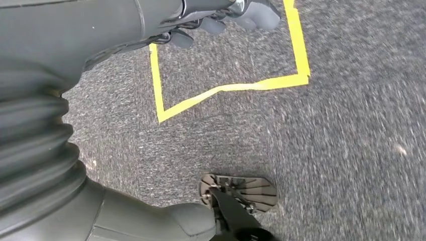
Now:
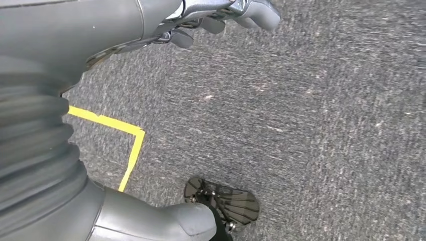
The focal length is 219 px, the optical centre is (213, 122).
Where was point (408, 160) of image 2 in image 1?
out of view
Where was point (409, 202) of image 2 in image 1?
out of view
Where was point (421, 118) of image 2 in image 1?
out of view
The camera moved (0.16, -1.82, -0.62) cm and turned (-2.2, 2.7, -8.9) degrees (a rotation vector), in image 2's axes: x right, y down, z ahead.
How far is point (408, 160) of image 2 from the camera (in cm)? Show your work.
Match in image 1: out of view, so can't triangulate
Depth by eye ≈ 33.5 cm
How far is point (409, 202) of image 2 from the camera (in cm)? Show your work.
Match in image 1: out of view, so can't triangulate
Depth by eye ≈ 32.8 cm
